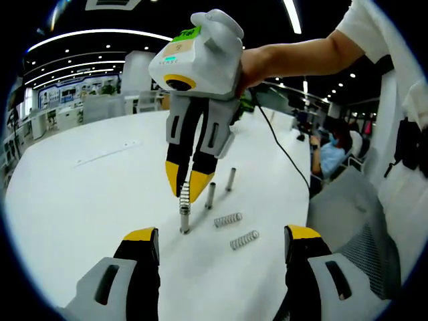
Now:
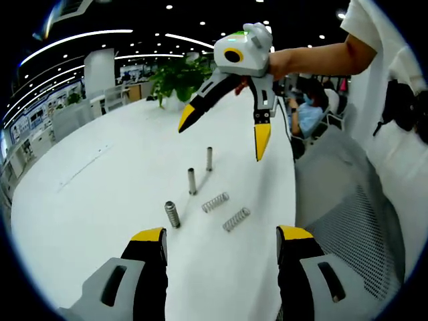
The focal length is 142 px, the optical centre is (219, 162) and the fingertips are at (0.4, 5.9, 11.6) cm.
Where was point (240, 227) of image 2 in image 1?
[246, 248]
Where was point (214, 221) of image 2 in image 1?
[223, 236]
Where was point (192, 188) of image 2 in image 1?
[208, 202]
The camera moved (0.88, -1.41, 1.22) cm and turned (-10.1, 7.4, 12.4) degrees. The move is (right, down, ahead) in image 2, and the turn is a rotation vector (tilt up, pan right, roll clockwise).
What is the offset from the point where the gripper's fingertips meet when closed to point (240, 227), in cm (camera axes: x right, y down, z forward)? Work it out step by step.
Match in image 1: (246, 248)
Lens distortion: too large to triangulate
Estimated depth ≈ 22.0 cm
Right of the camera ≈ 3.5 cm
Down from the camera ≈ 10.8 cm
From the fingertips = (right, down, depth) - fingertips = (3.5, 10.8, 22.0) - (0.4, 5.9, 11.6) = (3.1, 4.9, 10.4) cm
Between the fingers? no
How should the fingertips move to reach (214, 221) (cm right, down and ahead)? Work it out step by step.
Match in image 1: (223, 236)
Lens distortion: too large to triangulate
Estimated depth ≈ 22.8 cm
Right of the camera ≈ -0.8 cm
Down from the camera ≈ 9.9 cm
From the fingertips = (right, down, depth) - fingertips = (-0.8, 9.9, 22.8) - (0.4, 5.9, 11.6) = (-1.2, 4.0, 11.2) cm
Between the fingers? no
